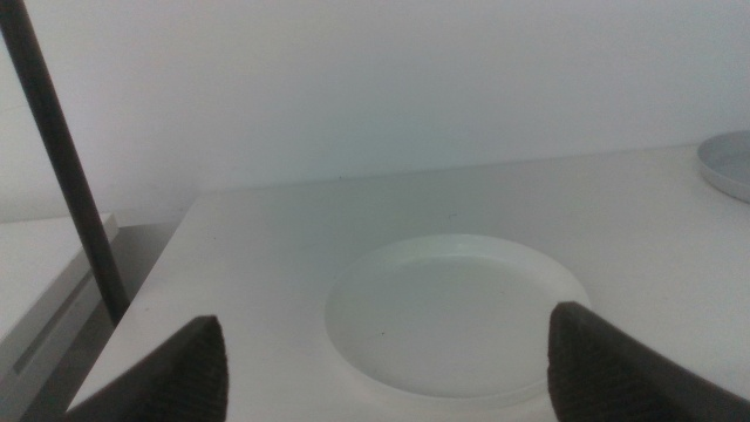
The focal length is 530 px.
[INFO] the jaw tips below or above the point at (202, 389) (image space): Above
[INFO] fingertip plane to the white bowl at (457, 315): 0.233 m
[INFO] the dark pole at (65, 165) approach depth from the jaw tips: 0.294 m
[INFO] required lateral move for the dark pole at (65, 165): Left
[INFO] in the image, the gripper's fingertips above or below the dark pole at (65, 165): Below
